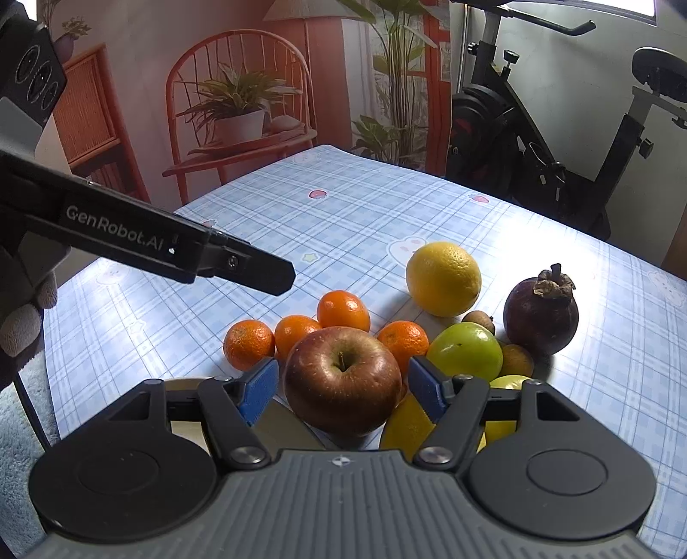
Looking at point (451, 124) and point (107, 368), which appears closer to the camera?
point (107, 368)

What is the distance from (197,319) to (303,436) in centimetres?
15.3

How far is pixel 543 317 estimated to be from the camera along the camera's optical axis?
0.177 meters

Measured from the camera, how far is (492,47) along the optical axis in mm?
769

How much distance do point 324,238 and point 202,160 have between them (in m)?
0.654

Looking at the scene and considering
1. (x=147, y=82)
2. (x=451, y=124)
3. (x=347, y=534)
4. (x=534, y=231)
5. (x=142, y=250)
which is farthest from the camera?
(x=451, y=124)

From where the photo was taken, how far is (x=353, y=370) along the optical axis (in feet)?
0.438

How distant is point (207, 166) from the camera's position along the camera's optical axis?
80.5cm

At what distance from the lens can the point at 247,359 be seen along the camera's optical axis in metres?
0.203

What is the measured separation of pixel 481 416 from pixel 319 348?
0.271 feet

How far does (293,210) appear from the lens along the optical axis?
402mm

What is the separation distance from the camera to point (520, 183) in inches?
36.62

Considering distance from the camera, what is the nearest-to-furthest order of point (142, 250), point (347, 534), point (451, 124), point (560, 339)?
point (347, 534) < point (142, 250) < point (560, 339) < point (451, 124)

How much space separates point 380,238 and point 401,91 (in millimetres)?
793

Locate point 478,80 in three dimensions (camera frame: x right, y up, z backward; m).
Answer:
(0.484, 0.718, -0.888)

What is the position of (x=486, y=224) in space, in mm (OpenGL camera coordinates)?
(169, 71, -345)

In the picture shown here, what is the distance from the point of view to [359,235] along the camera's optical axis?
342 millimetres

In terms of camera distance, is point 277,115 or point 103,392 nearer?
point 103,392

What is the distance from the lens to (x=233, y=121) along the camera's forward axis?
759mm

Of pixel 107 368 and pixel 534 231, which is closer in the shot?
pixel 107 368

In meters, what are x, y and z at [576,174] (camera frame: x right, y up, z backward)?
(0.680, 0.319, -0.703)

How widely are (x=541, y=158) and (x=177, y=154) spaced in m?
0.957

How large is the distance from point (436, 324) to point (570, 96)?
1183mm
